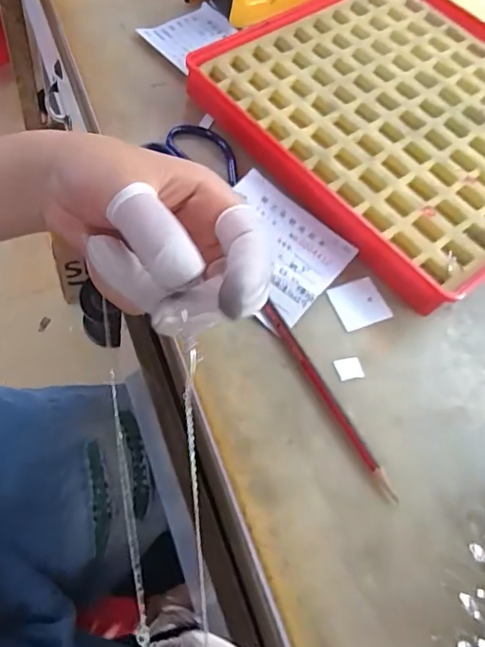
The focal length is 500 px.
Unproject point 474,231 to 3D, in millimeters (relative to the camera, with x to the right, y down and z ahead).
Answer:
(155, -69, 382)

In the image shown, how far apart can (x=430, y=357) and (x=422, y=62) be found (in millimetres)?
268

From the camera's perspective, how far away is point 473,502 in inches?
12.58

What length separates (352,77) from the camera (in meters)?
0.422

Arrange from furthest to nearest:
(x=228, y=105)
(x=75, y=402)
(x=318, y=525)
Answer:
(x=75, y=402) → (x=228, y=105) → (x=318, y=525)

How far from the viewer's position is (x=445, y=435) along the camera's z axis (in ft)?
1.097

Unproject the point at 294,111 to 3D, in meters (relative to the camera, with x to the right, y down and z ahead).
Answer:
(0.040, -0.171, 0.393)

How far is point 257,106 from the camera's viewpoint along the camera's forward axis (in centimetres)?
38.6

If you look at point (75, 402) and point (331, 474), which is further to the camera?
point (75, 402)

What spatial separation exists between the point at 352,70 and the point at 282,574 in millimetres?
374

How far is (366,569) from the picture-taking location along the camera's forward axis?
0.296 m

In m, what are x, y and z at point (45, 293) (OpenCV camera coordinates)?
(-0.431, -0.067, 1.042)

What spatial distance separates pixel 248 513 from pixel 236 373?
0.074 meters

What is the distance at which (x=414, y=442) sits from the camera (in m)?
0.329

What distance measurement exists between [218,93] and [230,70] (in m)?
0.036

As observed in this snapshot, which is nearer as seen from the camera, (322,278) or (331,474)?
(331,474)

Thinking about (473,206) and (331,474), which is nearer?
(331,474)

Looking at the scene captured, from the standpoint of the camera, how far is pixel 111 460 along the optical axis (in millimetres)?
461

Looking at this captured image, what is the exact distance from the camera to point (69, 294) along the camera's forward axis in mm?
1049

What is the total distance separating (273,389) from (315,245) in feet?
0.360

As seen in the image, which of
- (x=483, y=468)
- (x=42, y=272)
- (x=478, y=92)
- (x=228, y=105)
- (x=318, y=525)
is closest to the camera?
(x=318, y=525)

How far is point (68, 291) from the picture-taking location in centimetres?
104.6

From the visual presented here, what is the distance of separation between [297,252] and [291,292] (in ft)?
0.108
